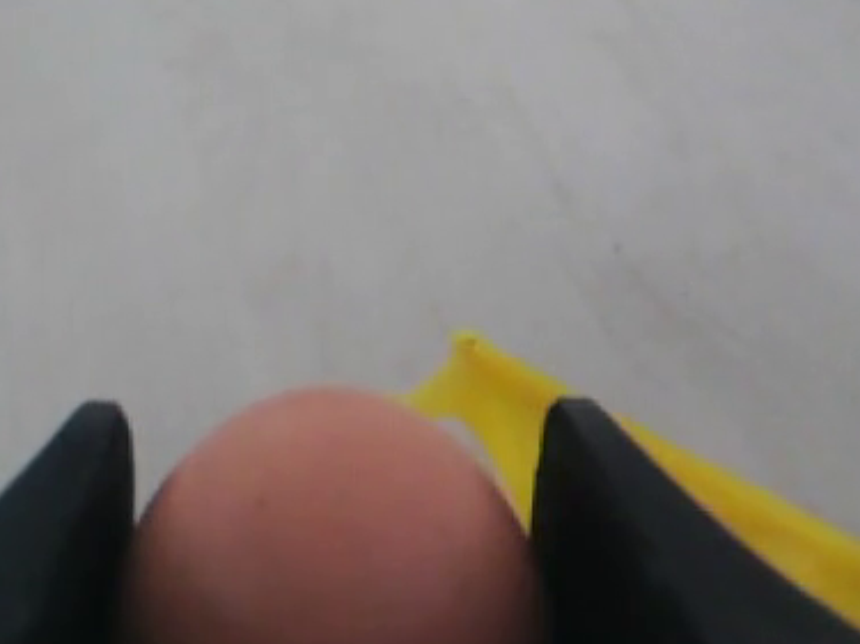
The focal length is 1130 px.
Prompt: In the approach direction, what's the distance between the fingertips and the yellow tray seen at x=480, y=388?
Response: 7 centimetres

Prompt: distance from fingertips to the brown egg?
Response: 3 centimetres

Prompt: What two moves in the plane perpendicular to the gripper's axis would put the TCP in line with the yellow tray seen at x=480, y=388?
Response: 3 centimetres right; 3 centimetres down

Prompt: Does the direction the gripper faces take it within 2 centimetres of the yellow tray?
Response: no

